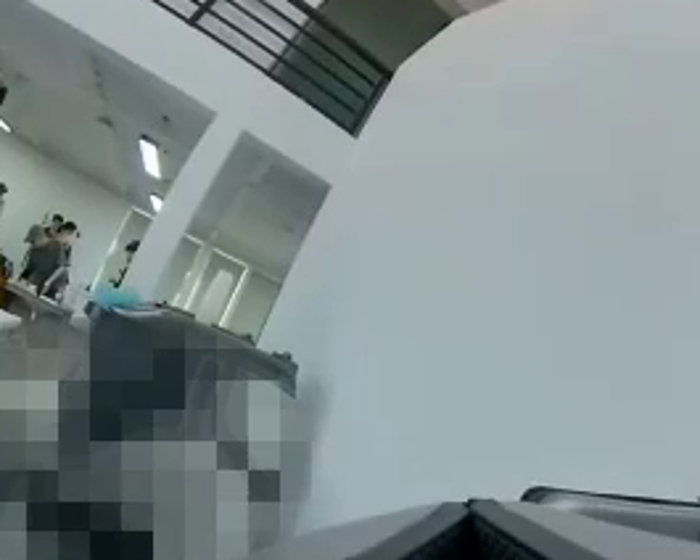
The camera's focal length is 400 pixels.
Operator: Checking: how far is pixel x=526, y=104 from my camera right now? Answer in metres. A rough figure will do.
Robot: 1.24 metres.
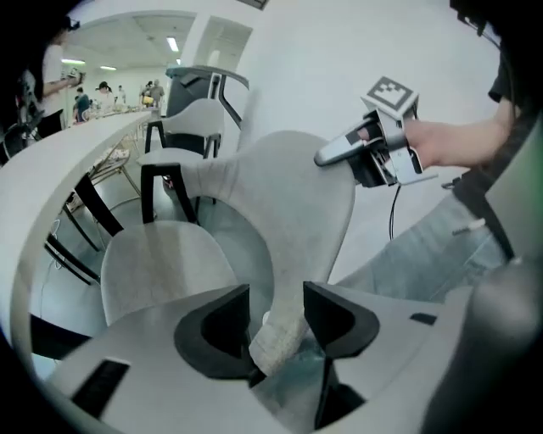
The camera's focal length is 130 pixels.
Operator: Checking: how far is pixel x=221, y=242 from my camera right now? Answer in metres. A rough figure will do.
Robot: 0.89 metres.
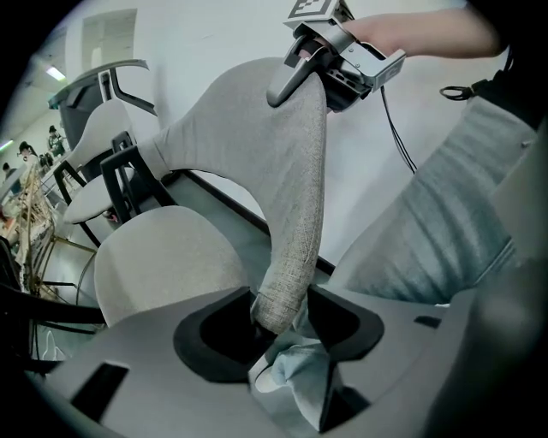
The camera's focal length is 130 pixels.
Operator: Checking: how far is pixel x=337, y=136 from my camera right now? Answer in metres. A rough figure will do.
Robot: 0.35 metres.
